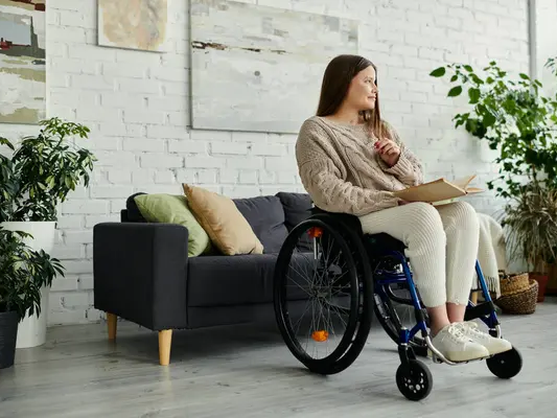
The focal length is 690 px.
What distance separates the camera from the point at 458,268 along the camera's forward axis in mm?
2082

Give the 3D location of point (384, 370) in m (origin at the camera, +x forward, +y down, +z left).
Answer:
(2.37, 0.55, -0.36)

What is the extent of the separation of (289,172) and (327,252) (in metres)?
1.76

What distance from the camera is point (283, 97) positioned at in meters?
3.92

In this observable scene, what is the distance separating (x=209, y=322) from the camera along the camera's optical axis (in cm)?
262

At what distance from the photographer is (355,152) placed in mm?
2362

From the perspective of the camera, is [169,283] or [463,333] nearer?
[463,333]

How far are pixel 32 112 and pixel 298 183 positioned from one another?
1.50m

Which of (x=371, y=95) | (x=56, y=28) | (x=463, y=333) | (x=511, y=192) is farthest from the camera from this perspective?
(x=511, y=192)

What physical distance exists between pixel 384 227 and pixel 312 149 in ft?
1.33

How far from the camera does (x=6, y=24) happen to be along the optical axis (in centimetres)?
321

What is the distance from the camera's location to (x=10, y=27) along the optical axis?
322 cm

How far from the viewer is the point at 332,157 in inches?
92.2

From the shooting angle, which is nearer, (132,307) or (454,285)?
(454,285)

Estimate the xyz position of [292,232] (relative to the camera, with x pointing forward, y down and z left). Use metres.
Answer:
(2.37, 0.08, -0.05)

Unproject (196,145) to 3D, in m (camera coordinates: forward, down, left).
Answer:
(3.69, -0.34, 0.43)

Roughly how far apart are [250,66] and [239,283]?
5.11 feet

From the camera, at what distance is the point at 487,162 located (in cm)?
480

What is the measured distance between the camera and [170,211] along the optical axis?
300 cm

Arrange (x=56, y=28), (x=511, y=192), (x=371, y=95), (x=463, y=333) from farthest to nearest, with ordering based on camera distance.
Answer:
(x=511, y=192), (x=56, y=28), (x=371, y=95), (x=463, y=333)

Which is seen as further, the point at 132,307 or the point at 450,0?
the point at 450,0

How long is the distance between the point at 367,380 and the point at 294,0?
97.9 inches

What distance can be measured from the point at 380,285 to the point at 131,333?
149 cm
